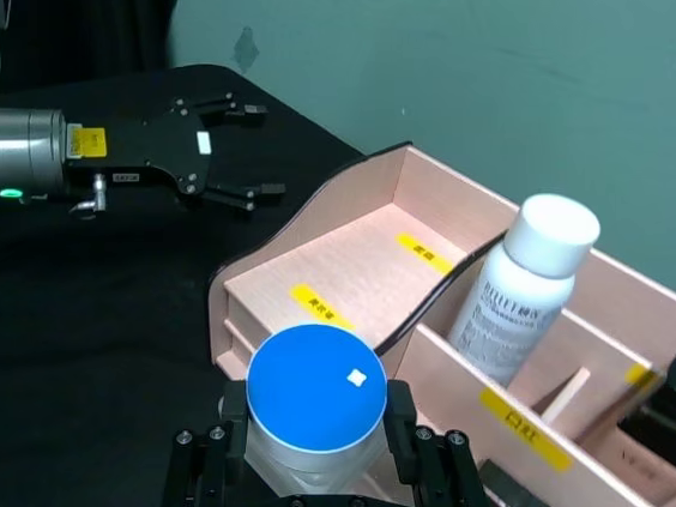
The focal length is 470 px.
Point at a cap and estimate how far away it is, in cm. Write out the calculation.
Pixel: (553, 233)
Opposite edges: (530, 271), (572, 200)
Size in the image = √((572 − 530)² + (271 − 200)²) = 82 px
Actual size ≈ 4.0 cm
Depth = focal length × actual size / size in the image = 470 × 4.0 / 82 = 22.9 cm
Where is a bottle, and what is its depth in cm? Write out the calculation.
Pixel: (520, 290)
Opposite edges: (471, 362), (577, 203)
Size in the image = √((577 − 471)² + (362 − 203)²) = 191 px
Actual size ≈ 10.1 cm
Depth = focal length × actual size / size in the image = 470 × 10.1 / 191 = 24.9 cm
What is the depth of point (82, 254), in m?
0.44
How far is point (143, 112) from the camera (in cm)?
67.7
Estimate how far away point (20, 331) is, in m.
0.37
